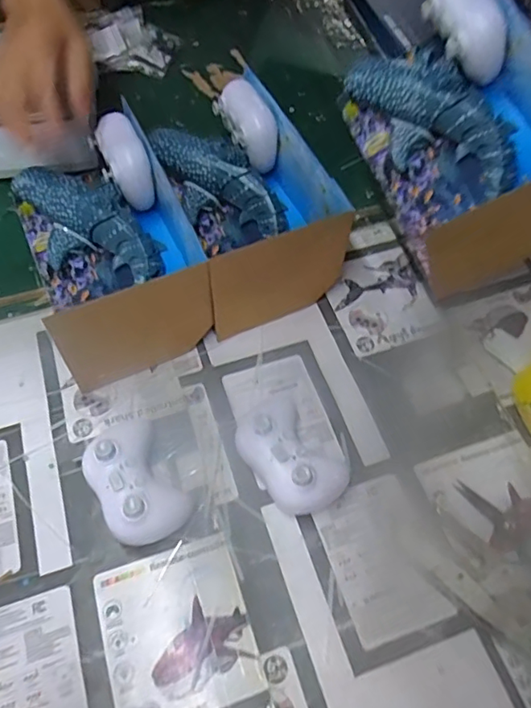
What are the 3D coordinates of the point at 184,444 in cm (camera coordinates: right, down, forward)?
(-7.9, 8.9, 53.6)

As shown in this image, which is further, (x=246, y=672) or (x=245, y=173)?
(x=245, y=173)

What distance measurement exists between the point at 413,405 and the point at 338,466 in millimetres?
112

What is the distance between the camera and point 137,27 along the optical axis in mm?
898

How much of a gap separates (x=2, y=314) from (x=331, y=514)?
0.430 meters

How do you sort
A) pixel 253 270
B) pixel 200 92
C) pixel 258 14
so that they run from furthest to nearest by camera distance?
pixel 258 14
pixel 200 92
pixel 253 270

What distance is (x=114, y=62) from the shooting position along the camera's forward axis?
865 mm

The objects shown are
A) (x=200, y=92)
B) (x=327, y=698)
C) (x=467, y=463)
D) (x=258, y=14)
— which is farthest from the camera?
(x=258, y=14)

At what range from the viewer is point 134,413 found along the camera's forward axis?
554mm

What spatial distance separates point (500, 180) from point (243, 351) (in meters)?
0.307

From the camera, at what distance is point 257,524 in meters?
0.497

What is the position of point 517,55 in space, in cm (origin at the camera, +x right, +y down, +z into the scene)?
(24.0, -28.5, 51.9)

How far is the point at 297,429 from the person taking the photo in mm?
551

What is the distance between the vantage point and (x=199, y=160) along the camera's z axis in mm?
633

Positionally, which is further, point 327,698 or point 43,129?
point 43,129

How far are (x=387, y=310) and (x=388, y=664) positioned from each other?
353 millimetres

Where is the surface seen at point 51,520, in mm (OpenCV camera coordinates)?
(-198, 153, 503)

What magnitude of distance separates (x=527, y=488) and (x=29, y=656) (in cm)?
46.3

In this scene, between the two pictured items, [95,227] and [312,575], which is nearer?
[312,575]

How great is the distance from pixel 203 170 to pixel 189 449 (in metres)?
0.323

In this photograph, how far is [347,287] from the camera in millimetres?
643

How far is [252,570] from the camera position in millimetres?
479

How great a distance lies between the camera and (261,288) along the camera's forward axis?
0.605 metres
